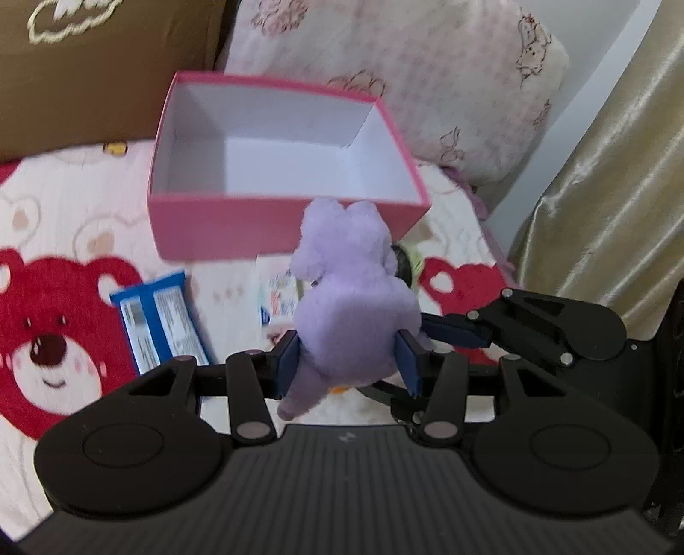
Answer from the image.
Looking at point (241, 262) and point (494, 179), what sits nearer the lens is point (241, 262).
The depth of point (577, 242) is 0.634 m.
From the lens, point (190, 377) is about 0.079 m away.
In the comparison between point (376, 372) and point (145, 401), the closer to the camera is point (145, 401).
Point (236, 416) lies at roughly 0.064 m from the camera.
